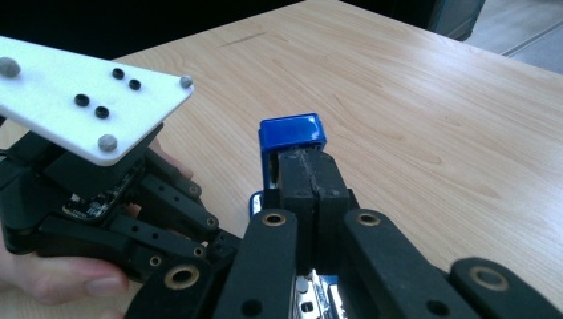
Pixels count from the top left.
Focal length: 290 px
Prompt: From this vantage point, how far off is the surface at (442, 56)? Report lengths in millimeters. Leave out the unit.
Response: 401

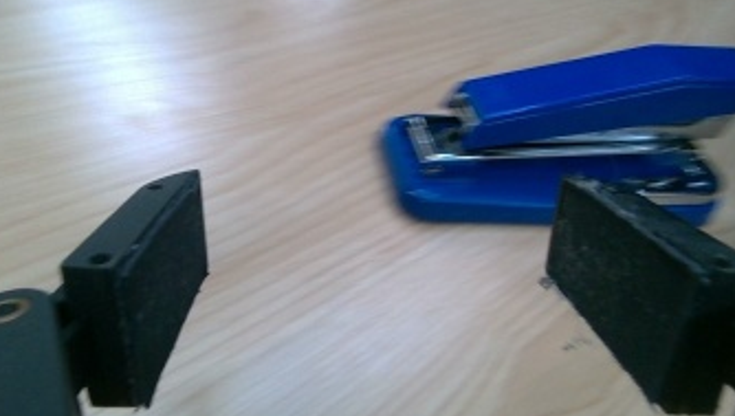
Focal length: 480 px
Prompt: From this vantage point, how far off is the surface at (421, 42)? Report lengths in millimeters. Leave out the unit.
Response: 266

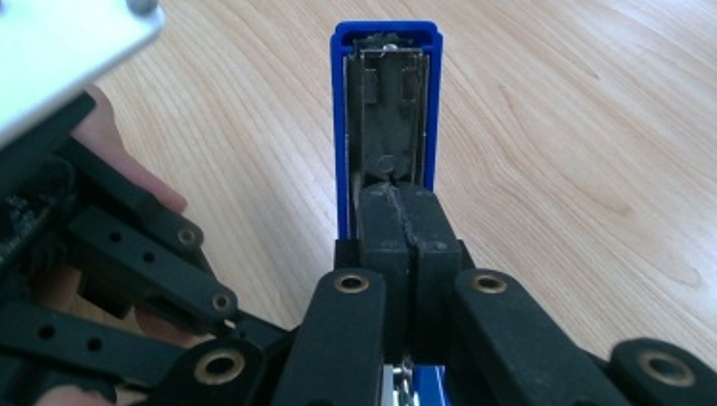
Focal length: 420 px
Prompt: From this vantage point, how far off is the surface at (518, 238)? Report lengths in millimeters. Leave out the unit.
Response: 195

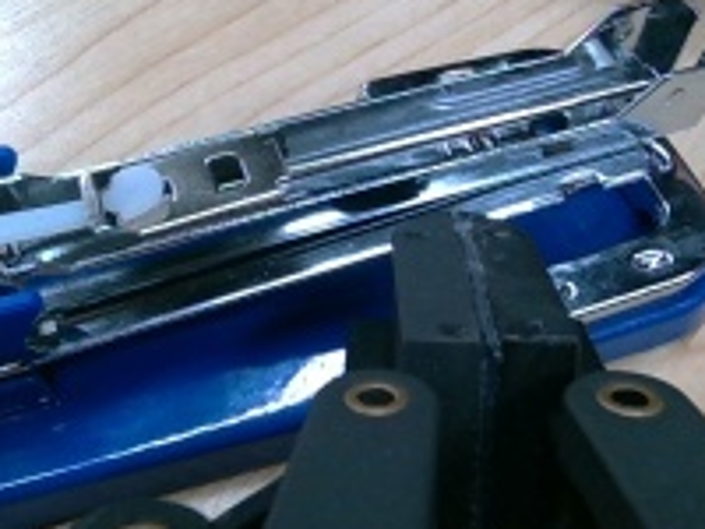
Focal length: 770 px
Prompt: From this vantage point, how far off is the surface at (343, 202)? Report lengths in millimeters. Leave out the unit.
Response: 105

